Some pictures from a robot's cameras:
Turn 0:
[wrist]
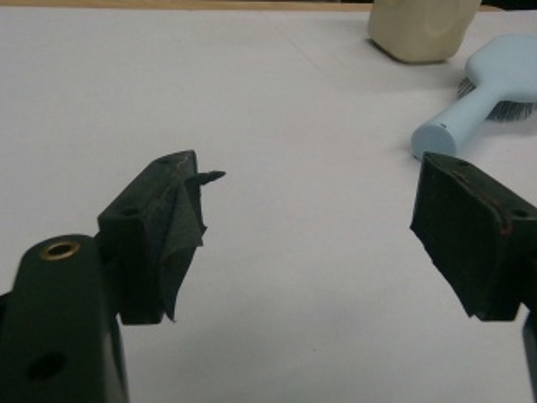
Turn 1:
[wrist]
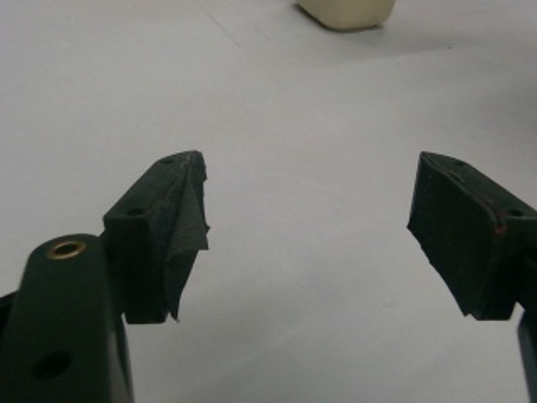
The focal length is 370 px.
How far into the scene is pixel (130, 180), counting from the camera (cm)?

18.7 centimeters

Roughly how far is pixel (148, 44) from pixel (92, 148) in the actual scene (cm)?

12.0 centimeters

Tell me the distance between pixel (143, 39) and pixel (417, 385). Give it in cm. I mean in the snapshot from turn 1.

28.6 centimeters

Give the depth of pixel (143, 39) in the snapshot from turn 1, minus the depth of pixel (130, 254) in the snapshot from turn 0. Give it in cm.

20.4 centimeters

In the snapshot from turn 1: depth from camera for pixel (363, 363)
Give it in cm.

13.8 centimeters

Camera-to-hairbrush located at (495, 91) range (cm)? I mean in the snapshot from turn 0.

26.7 centimeters

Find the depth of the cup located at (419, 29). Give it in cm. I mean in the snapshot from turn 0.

33.1 centimeters

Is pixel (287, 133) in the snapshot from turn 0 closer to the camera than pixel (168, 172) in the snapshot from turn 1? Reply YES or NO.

NO

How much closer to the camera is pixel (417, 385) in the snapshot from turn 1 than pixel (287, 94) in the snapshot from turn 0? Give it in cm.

15.4 centimeters

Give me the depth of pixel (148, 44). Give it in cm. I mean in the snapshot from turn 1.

27.8 centimeters

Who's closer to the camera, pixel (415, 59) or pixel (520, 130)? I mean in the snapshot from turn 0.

pixel (520, 130)

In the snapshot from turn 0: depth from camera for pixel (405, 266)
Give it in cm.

17.6 centimeters

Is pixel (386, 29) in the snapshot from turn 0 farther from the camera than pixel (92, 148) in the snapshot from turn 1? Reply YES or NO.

YES

